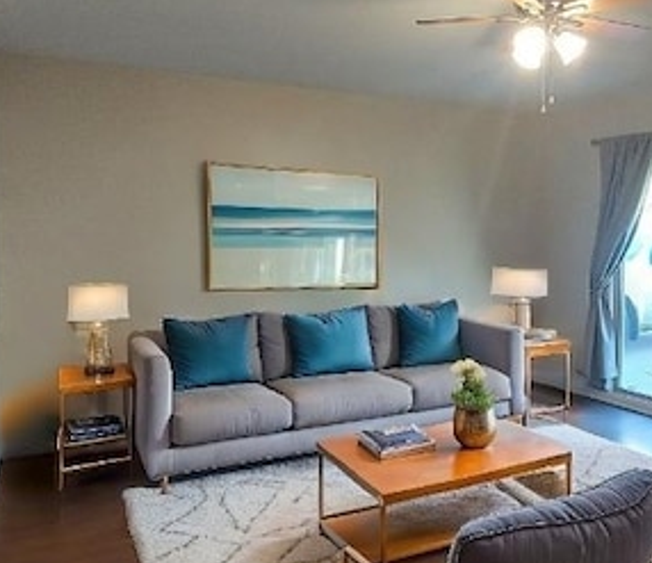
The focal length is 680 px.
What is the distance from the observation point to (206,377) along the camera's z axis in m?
4.22

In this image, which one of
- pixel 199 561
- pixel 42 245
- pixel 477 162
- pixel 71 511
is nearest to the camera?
pixel 199 561

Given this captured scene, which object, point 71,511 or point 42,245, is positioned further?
point 42,245

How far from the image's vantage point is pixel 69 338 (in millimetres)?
4579

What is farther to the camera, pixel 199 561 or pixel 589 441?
pixel 589 441

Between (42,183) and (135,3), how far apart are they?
1582 mm

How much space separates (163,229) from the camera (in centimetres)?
473

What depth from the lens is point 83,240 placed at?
457cm

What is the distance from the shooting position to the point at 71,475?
4.16 metres

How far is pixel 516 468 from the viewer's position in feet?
9.42

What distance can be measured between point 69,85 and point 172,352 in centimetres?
176

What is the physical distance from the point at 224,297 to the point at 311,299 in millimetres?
622

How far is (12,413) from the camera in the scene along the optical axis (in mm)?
4495

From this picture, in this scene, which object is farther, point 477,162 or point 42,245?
point 477,162

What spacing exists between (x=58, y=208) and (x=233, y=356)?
1407 millimetres

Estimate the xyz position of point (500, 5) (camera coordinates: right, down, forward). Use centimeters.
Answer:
(81, -128, 300)

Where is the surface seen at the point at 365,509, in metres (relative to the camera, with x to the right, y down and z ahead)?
(0.21, 1.06, 3.30)

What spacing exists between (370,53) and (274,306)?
1974mm

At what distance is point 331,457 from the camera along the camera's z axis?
3.11 m

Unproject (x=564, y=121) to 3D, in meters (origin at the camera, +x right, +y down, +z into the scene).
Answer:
(2.01, -1.35, 5.42)

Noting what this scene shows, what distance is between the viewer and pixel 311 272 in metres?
5.09

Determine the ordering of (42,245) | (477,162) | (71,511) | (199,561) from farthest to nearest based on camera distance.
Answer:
1. (477,162)
2. (42,245)
3. (71,511)
4. (199,561)

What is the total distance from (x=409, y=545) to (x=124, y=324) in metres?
2.65
